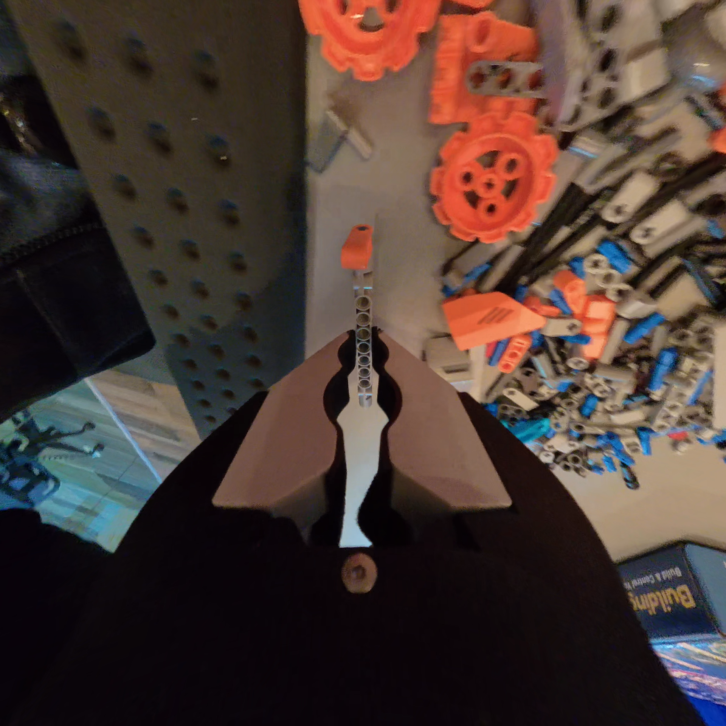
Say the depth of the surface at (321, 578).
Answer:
49 millimeters.
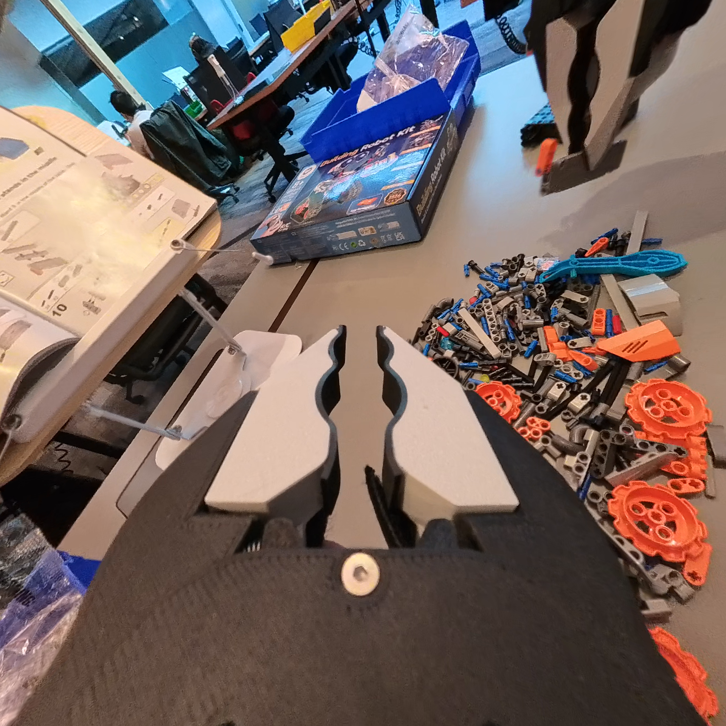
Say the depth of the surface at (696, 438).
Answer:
176 millimeters.
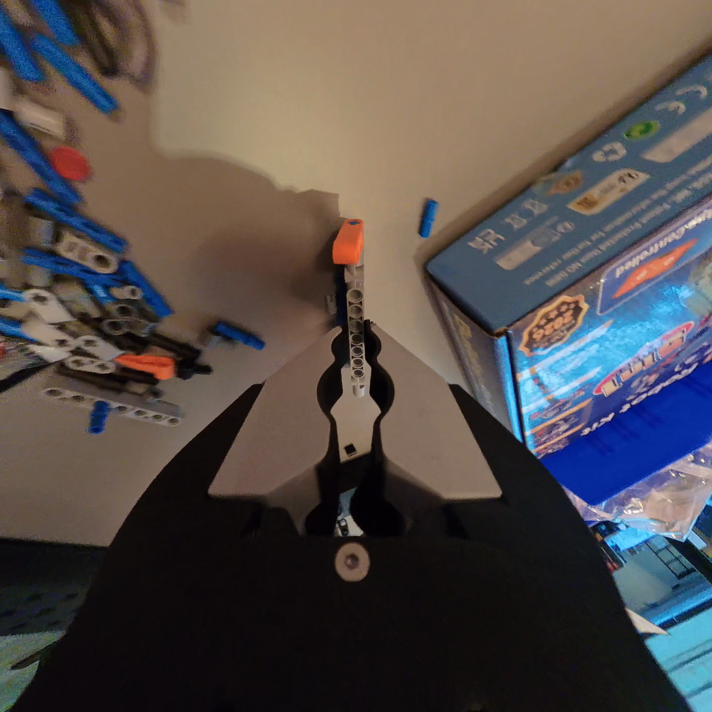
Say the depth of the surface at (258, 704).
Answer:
36 millimeters.
